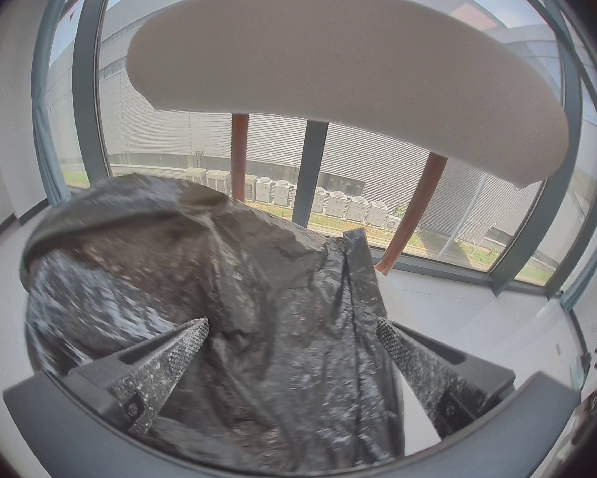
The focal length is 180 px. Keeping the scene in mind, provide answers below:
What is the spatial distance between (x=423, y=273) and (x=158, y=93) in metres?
1.22

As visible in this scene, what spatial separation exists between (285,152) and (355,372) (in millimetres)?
694

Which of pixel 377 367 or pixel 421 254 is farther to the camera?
pixel 421 254

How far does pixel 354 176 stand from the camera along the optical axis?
29.19 inches

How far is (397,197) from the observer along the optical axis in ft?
2.53

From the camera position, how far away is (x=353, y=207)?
829 millimetres

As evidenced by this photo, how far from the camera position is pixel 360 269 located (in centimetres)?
19.7

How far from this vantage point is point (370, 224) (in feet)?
2.86

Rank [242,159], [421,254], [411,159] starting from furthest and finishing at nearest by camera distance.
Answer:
[421,254] → [411,159] → [242,159]

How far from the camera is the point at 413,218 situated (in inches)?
9.97

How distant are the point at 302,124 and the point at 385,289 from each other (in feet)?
1.87

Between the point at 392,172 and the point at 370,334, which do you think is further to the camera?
the point at 392,172

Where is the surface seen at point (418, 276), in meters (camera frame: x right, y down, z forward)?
(0.671, 0.210, 0.894)

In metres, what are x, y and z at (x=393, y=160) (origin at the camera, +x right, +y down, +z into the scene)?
(0.409, -0.329, 0.677)

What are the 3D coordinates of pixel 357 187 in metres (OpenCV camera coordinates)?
(0.267, -0.228, 0.770)

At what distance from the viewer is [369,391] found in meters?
0.12

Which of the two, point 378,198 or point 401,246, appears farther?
point 378,198

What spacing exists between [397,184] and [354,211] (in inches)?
9.29

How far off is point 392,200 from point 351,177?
8.97 inches

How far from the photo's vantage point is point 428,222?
820mm

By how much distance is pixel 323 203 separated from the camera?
2.742 feet

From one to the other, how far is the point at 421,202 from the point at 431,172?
0.157 ft

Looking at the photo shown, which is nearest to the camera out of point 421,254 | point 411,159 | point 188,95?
point 188,95
